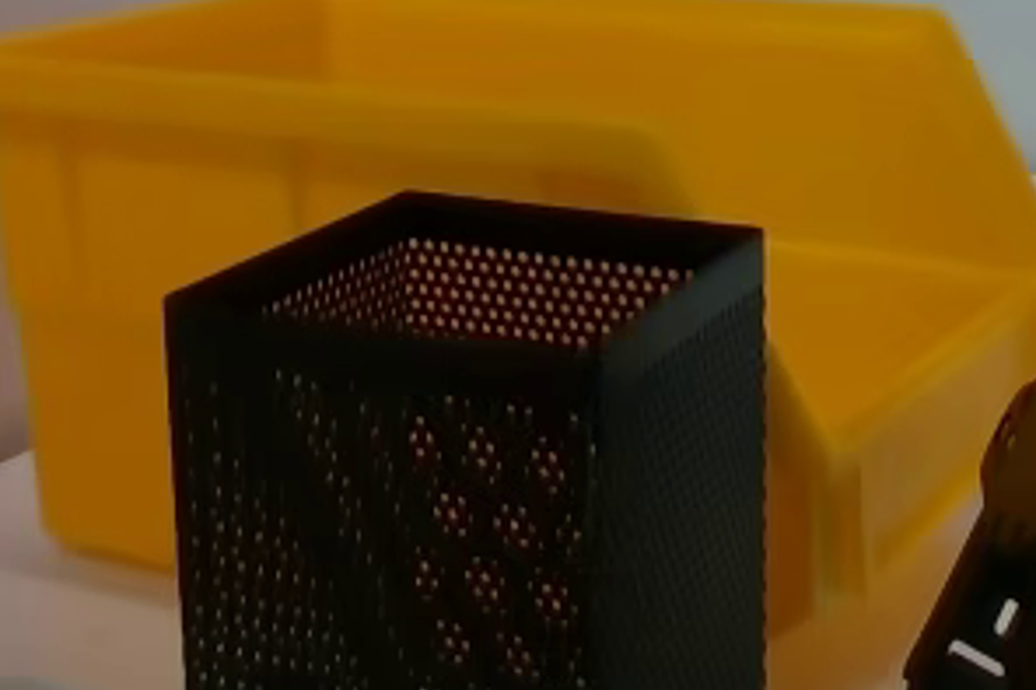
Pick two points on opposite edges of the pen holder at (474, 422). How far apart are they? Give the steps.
Physical span: about 9.4 cm
Edges: (180, 576), (761, 576)
Apparent span = 761 - 180 = 581 px
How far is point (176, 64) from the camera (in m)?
0.52
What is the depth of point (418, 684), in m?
0.31
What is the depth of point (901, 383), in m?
0.42
